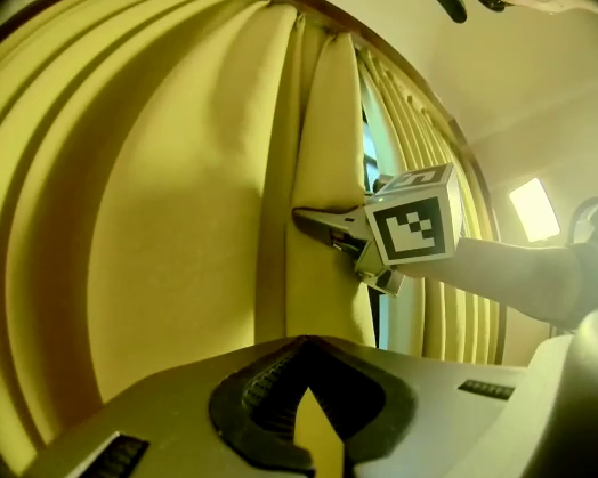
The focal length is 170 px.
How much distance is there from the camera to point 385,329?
0.494 meters

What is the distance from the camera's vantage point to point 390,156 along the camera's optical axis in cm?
43.8

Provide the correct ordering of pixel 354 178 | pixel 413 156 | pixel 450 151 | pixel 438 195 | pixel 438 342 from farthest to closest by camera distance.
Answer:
pixel 450 151 > pixel 413 156 > pixel 438 342 > pixel 354 178 > pixel 438 195

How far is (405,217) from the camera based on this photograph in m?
0.142

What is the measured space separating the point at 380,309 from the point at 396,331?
0.155m

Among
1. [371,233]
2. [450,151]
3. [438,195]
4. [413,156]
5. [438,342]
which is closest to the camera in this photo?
[438,195]

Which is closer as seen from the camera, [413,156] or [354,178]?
[354,178]

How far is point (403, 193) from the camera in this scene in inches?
5.45

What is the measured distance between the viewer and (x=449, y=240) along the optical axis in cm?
12.5

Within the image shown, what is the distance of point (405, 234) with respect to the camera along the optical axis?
0.149m

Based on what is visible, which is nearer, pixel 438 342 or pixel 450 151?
pixel 438 342

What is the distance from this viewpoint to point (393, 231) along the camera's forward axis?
155 millimetres

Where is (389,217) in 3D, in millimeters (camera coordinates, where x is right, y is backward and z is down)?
(86, -151, -22)

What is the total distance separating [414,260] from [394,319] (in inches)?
12.20

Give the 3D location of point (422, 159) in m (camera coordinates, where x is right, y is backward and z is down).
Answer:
(0.466, -0.540, -0.314)

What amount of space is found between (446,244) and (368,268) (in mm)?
87

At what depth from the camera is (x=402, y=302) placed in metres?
0.356

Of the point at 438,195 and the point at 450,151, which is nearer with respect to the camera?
the point at 438,195

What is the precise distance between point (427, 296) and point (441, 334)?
0.109 m

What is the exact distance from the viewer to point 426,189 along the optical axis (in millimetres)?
121

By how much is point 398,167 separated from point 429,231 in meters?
0.379

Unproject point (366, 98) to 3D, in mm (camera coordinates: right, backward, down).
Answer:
(261, -558, -568)

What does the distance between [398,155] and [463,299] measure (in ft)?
1.771
